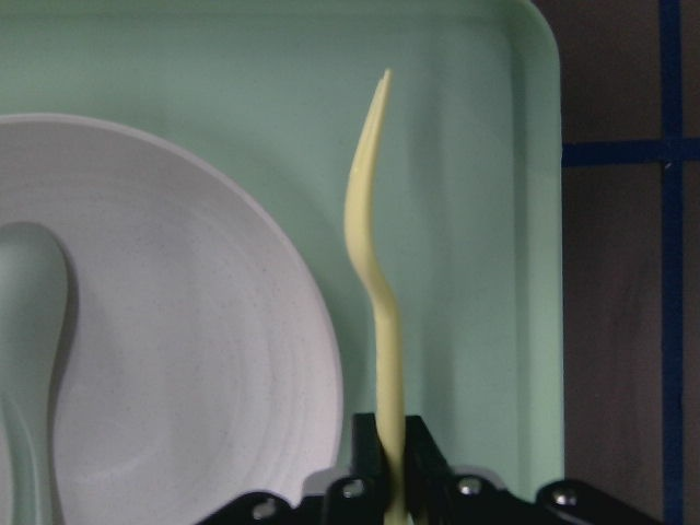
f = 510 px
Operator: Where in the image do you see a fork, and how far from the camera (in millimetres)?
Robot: (374, 275), 156 mm
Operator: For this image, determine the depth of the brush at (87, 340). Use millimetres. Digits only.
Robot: Can't see any brush.
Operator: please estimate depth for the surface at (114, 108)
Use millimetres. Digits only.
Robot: 188
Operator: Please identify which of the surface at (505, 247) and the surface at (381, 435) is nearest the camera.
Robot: surface at (381, 435)
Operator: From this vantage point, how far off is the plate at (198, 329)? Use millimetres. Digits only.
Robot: 194
